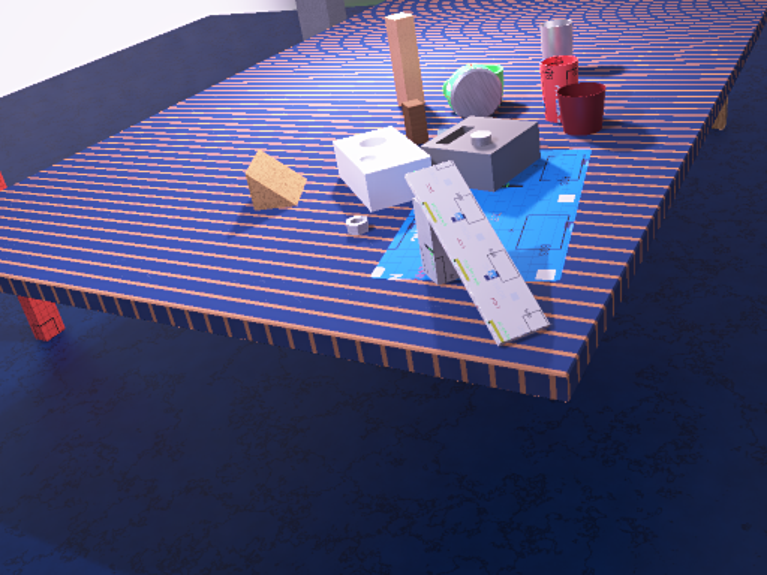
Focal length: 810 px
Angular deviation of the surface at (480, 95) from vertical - 0°
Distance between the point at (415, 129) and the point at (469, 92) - 11 cm
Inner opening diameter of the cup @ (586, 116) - 7 cm
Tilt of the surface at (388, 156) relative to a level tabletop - 0°
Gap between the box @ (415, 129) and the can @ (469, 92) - 6 cm
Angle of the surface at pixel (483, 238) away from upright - 57°
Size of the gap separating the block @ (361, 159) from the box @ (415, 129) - 6 cm
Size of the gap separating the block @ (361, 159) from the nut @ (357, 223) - 4 cm
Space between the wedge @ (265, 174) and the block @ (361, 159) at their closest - 5 cm
